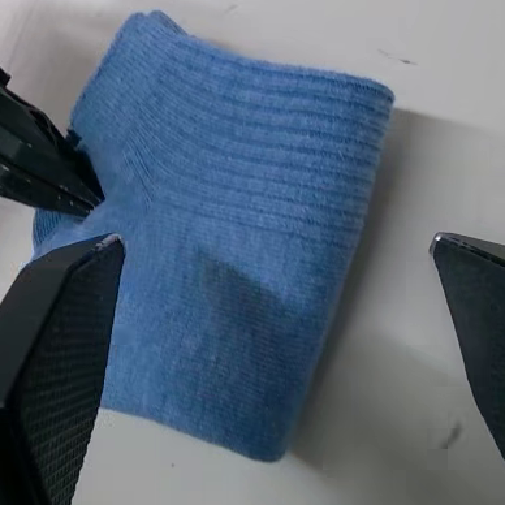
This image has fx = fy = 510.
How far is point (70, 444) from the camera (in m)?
0.073
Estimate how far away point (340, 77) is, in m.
0.102
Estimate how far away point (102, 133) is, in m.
0.157
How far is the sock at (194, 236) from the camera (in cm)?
11.6
